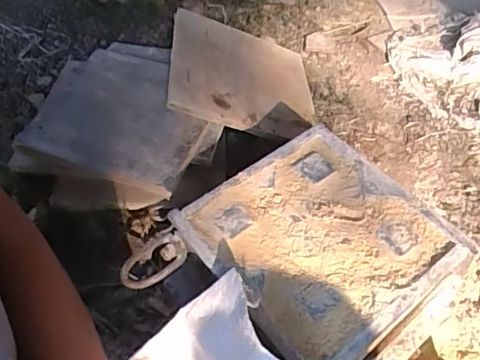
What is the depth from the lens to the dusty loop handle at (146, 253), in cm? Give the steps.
Edges: (123, 285), (182, 239)
Actual size across the view ≈ 8.6 cm
Size in pixels = √((182 − 123)² + (285 − 239)²) = 75 px
Focal length ≈ 490 px
Depth = focal length × actual size / size in pixels = 490 × 8.6 / 75 = 56.2 cm
